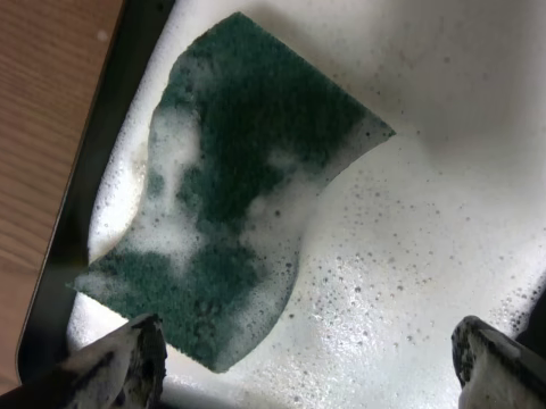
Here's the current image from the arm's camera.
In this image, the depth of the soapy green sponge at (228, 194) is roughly 5.5 in.
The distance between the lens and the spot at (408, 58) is 5.7 in.
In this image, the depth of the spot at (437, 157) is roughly 5.9 in.
